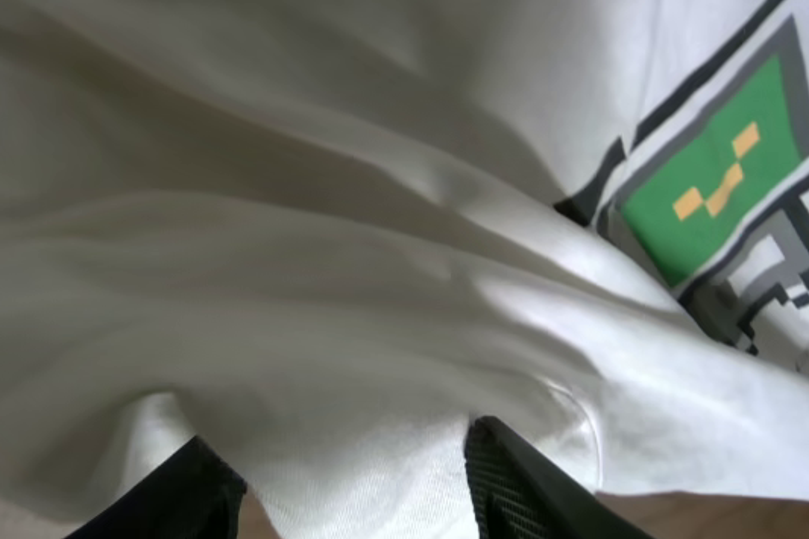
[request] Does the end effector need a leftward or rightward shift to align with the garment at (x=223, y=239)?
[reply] Left
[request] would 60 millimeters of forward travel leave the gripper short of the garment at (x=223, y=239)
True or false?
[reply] False
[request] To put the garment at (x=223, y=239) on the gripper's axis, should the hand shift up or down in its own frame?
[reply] Up
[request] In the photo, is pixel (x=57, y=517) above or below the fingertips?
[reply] Below
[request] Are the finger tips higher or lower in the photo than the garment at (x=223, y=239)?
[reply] Lower
